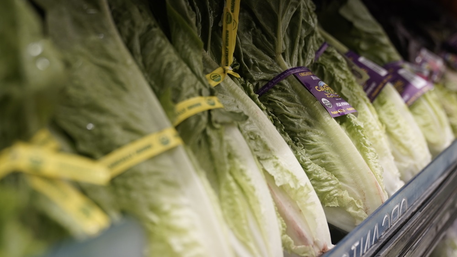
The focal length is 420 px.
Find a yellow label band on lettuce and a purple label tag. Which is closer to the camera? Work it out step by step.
Yellow label band on lettuce: pixel (57, 165), depth ≈ 31.0 cm
Purple label tag: pixel (315, 89), depth ≈ 49.1 cm
Comparison: 31.0 < 49.1
Closer to the camera: yellow label band on lettuce
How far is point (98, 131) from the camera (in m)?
0.336
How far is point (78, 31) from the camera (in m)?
0.362
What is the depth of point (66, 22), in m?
0.356
